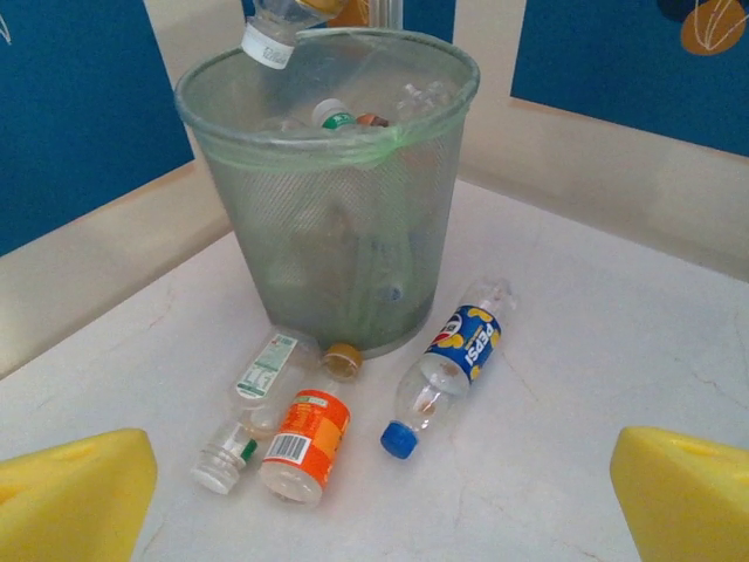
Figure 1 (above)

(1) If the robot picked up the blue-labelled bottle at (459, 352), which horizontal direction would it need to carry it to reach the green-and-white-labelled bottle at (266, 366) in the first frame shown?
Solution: Left
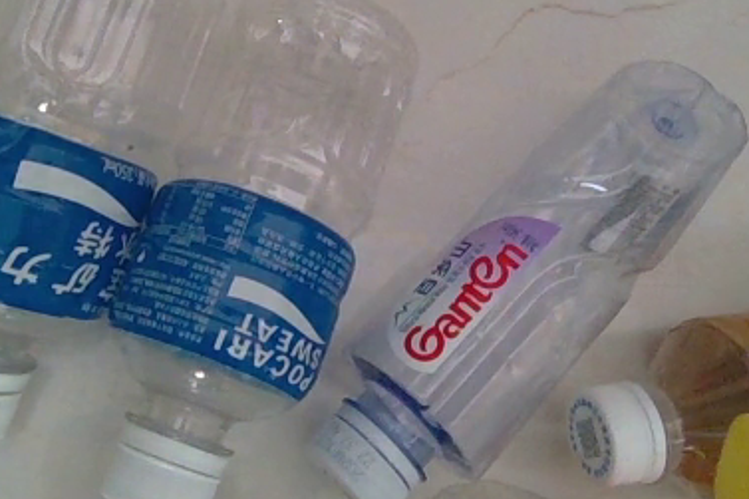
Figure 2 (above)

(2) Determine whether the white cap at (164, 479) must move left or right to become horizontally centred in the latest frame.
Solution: Right
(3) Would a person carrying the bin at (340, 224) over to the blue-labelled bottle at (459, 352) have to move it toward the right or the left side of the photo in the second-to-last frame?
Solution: Right
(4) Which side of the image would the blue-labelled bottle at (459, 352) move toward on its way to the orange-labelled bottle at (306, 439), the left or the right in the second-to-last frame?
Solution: Left
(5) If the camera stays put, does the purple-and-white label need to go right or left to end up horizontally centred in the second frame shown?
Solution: Left
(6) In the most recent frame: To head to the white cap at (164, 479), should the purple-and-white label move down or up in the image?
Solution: Down
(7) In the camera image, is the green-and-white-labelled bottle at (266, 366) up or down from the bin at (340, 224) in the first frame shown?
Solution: Down
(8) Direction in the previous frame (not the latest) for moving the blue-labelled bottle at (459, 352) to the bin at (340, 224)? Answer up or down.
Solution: Up
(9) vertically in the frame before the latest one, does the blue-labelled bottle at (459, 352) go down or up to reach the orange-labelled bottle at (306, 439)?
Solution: Down
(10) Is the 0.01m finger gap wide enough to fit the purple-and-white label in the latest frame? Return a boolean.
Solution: False
